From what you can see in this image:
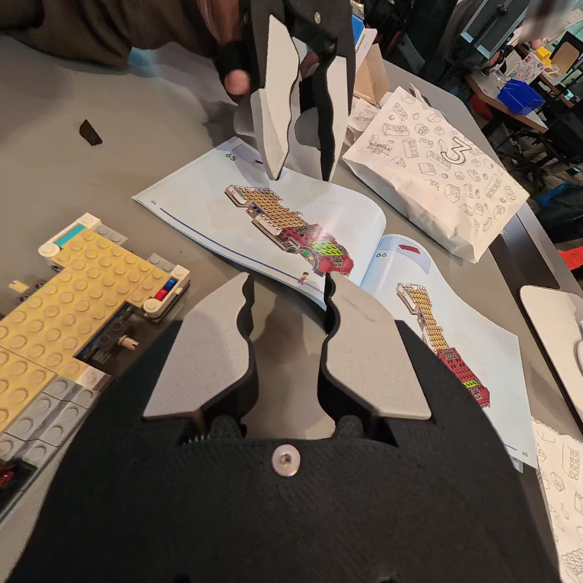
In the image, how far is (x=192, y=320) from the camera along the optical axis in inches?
3.66

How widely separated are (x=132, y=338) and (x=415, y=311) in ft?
0.661

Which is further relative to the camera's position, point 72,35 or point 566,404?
point 566,404

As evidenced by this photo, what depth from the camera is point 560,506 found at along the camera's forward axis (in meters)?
0.182

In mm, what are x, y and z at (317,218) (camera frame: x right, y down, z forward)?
(21, -61, 204)

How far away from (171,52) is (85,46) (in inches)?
3.81

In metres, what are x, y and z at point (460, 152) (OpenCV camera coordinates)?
(0.193, -0.159, 0.279)

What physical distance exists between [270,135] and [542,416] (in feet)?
1.127

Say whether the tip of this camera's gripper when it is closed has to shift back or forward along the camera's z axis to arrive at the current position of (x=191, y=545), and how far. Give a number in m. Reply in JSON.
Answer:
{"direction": "back", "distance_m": 0.105}

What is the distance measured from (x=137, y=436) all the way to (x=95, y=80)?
299 millimetres

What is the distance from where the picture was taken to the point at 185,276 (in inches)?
5.64

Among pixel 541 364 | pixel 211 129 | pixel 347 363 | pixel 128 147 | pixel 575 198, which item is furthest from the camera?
pixel 575 198

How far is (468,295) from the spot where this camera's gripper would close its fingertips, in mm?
233

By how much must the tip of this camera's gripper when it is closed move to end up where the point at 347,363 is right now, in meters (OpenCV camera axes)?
(0.018, 0.031, -0.068)

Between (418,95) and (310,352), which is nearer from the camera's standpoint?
(310,352)

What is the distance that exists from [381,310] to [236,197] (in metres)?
0.162

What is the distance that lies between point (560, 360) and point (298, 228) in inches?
12.83

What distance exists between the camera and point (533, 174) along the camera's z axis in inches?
121.73

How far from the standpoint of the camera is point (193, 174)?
20.5 cm

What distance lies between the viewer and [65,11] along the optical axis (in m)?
0.187

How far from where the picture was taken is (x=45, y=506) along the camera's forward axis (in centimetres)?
4.7

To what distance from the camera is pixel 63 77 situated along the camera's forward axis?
0.202m

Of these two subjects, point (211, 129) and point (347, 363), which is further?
point (211, 129)

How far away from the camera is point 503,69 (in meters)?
2.905

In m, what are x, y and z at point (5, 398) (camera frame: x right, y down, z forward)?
(-0.113, 0.042, 0.096)

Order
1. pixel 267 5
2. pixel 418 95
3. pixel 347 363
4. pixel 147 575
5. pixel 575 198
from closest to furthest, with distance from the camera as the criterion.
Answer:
pixel 147 575 < pixel 347 363 < pixel 267 5 < pixel 418 95 < pixel 575 198

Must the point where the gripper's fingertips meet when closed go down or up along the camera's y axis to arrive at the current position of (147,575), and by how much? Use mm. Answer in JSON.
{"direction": "down", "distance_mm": 52}
